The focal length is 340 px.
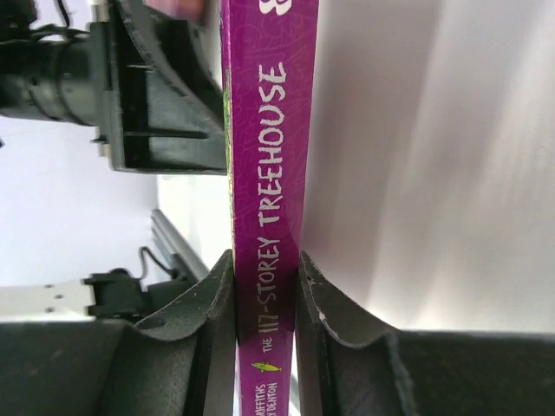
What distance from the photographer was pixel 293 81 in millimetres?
88

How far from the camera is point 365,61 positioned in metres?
0.176

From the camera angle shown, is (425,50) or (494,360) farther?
(425,50)

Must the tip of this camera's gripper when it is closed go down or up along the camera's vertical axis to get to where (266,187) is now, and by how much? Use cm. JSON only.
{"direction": "up", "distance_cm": 2.7}

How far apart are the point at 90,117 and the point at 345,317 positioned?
0.225 m

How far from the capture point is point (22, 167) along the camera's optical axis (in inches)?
24.63

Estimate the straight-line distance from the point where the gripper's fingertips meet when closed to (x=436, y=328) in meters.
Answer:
0.087

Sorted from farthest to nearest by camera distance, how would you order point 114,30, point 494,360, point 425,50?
point 114,30 > point 425,50 > point 494,360

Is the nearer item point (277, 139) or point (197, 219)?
point (277, 139)

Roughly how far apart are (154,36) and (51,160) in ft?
1.906

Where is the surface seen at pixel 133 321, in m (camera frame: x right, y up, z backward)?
(-0.188, -0.145, -0.441)

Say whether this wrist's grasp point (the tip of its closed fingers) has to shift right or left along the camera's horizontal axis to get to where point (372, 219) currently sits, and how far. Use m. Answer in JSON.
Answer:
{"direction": "right", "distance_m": 0.056}

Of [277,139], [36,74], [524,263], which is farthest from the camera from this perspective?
[36,74]

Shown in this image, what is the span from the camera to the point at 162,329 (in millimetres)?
67

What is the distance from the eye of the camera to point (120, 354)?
3.6cm

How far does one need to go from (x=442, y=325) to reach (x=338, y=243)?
77 mm

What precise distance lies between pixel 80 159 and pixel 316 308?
0.720m

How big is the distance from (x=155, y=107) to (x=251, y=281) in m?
0.139

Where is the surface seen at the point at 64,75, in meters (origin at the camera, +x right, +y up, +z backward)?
(-0.137, 0.087, -0.216)

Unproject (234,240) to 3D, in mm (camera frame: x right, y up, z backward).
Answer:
(-14, -9, -107)

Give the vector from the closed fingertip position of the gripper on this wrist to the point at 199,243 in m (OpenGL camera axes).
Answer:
(-0.106, -0.025, -0.332)

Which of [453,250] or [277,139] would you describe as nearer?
[277,139]

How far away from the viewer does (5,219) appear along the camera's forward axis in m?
0.637

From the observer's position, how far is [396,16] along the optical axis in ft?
0.512

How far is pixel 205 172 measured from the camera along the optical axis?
0.212 meters

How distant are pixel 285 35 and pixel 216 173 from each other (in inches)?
5.44

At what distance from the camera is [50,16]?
570 mm
